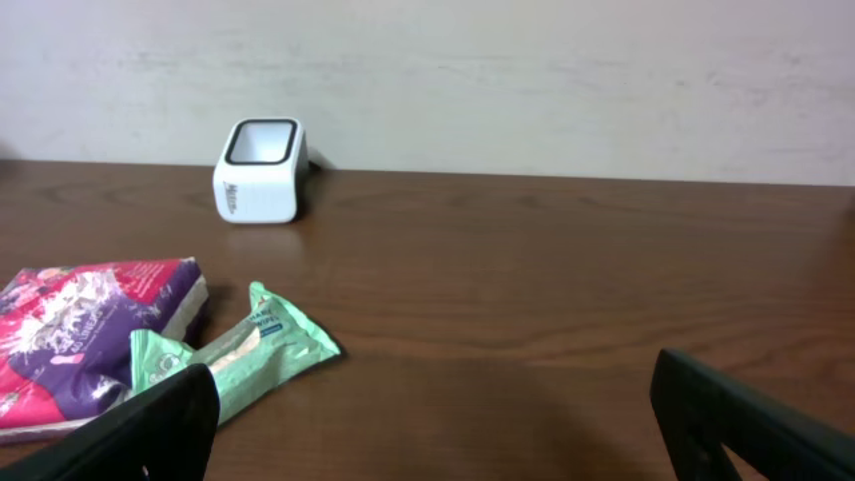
Would a camera move just long enough to touch the green packet at (277,342) be too short to touch the white scanner?
(A) yes
(B) no
=> (A) yes
Applying a synthetic depth-of-field filter focused right near the lens, which would lose more detail, the green packet at (277,342) or the white scanner?
(A) the white scanner
(B) the green packet
=> (A) the white scanner
A person stands in front of the camera, facing it. Which of their hands, right or left, is nearer to the white scanner?
(A) left
(B) right
=> (B) right
From the camera's view, is it false that the white scanner is to the right of the gripper?
(A) no
(B) yes
=> (B) yes
